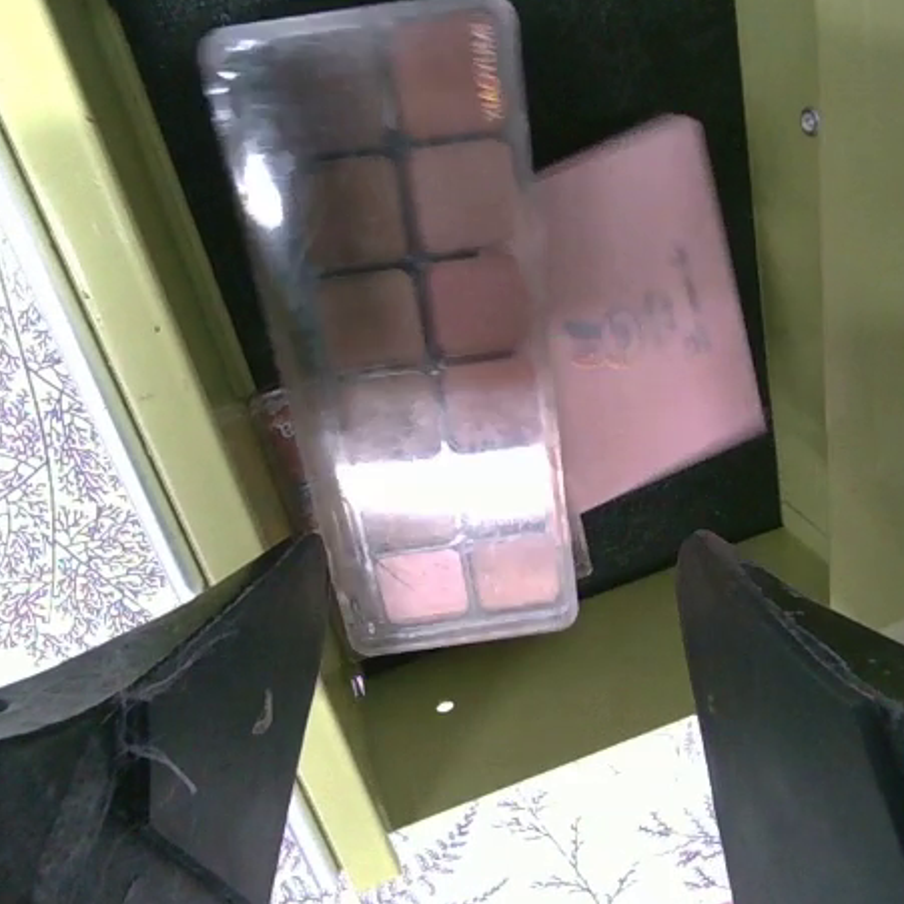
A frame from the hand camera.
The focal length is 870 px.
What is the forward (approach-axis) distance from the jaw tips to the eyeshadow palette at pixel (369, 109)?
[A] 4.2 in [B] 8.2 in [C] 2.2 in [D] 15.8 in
C
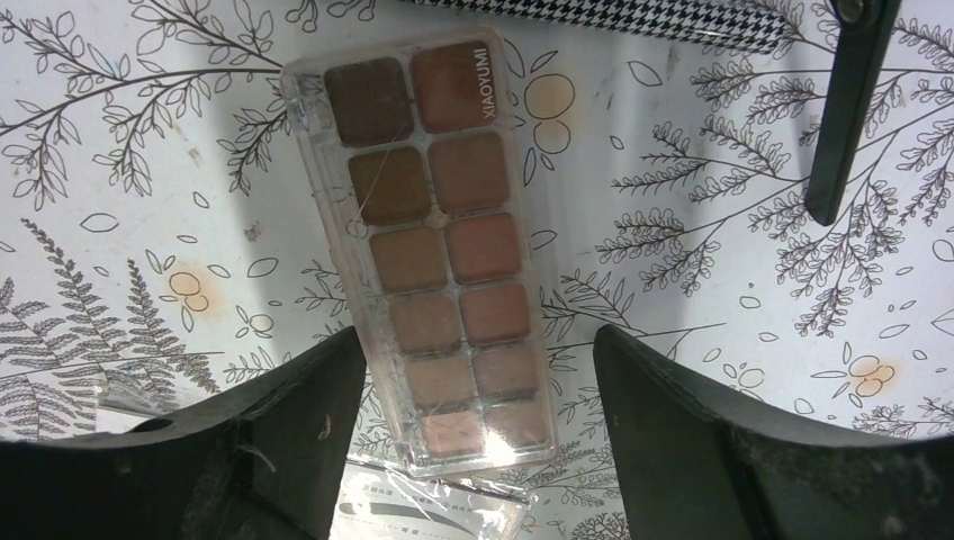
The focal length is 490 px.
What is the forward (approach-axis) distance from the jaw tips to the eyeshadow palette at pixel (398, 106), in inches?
0.9 in
